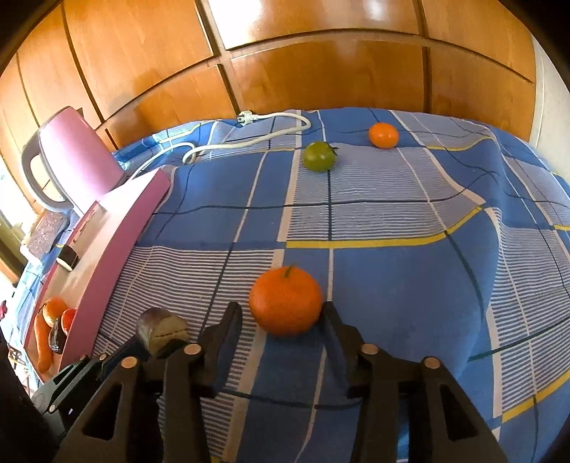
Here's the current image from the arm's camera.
Is the spot at (243,281) at less than 20 cm from the camera? Yes or no?
Answer: Yes.
Is the spot at (180,186) or is the spot at (245,194) the farther one from the camera?
Answer: The spot at (180,186) is further away.
How much extra depth does the spot at (167,173) have over the spot at (180,351)?
Answer: 20.1 cm more distance.
